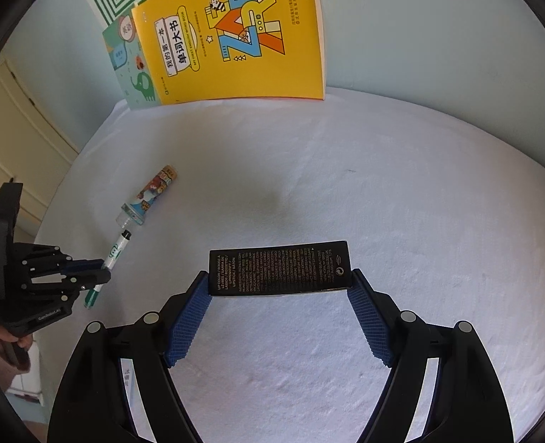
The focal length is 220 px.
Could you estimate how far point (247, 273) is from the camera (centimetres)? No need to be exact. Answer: Somewhere near 11 cm.
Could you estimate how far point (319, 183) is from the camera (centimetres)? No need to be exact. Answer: Somewhere near 20 cm.
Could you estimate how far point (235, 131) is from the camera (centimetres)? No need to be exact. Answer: Somewhere near 26 cm.
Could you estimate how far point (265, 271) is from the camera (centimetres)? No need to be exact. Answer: Somewhere near 11 cm.
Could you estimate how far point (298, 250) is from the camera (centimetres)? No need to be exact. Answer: Somewhere near 11 cm.
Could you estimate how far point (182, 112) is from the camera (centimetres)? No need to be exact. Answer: Somewhere near 32 cm.
